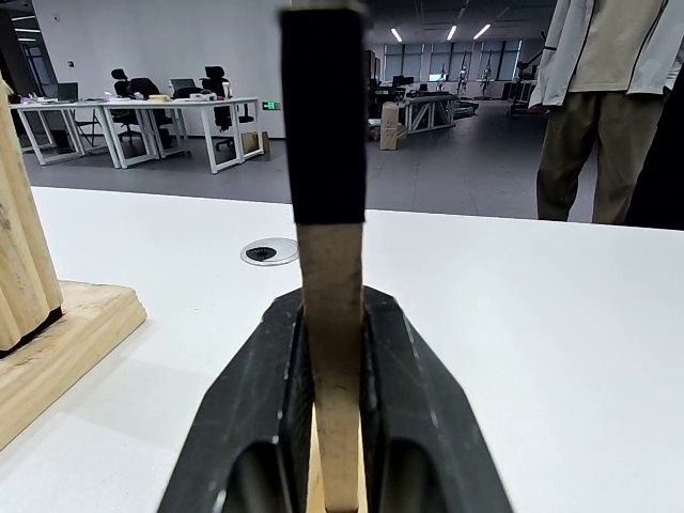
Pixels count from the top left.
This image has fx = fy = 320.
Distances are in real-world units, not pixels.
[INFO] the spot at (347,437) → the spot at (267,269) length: 18.9 centimetres
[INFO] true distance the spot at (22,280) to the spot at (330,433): 16.4 centimetres
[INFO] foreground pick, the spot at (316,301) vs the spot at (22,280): the spot at (316,301)
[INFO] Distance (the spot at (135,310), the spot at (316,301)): 18.7 centimetres
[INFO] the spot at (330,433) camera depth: 8.7 centimetres
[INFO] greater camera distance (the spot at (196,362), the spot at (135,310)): the spot at (135,310)
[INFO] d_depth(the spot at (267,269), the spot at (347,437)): 17.3 centimetres
